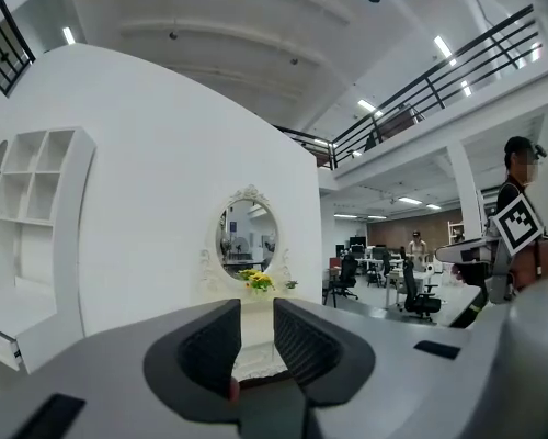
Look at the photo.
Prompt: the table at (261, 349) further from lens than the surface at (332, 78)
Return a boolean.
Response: False

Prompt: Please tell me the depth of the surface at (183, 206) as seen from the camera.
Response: About 99 centimeters from the camera.

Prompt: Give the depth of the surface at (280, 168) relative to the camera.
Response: That's 135 centimeters.

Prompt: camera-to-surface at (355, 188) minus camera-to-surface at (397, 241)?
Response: Approximately -168 centimeters.

